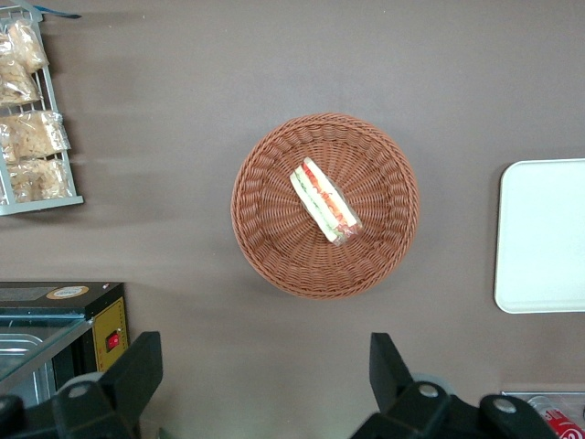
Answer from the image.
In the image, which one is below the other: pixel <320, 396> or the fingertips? Pixel <320, 396>.
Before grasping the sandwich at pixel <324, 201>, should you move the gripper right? Yes.
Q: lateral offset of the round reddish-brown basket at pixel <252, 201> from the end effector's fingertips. Left: 2.2 inches.
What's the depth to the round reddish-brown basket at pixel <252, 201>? 23.2 inches.
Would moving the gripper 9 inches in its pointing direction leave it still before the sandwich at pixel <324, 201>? Yes.
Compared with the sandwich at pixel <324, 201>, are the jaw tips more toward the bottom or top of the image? Bottom.
